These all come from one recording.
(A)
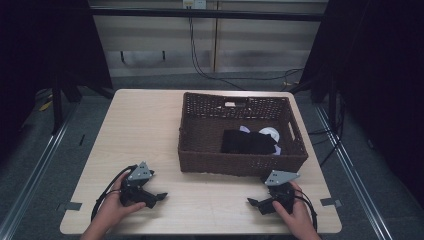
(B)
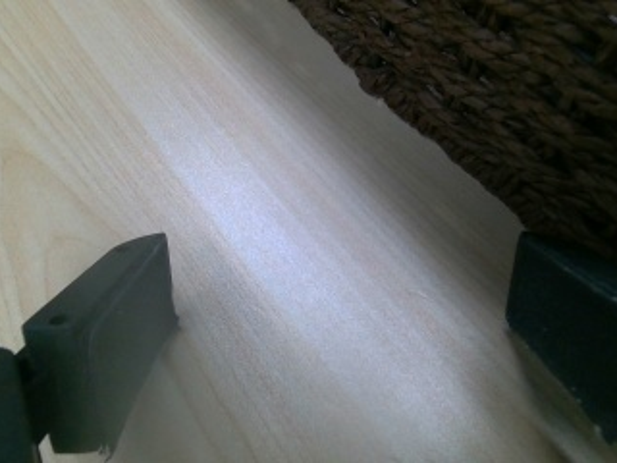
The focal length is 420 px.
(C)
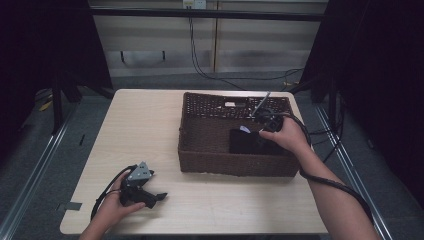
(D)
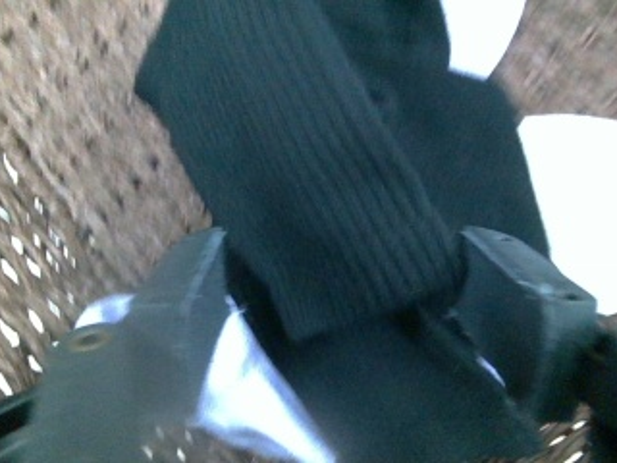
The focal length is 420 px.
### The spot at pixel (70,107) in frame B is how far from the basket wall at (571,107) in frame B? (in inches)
5.5 inches

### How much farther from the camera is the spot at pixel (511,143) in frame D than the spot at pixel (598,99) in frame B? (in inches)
3.0 inches

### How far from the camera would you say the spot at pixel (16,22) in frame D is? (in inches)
6.5 inches

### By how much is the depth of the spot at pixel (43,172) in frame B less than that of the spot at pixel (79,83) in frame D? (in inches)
1.7 inches

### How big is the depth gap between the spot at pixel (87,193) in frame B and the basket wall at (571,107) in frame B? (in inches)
1.4 inches

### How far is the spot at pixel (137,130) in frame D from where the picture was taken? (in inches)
6.6 inches

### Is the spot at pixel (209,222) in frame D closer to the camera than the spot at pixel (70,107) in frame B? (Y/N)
N

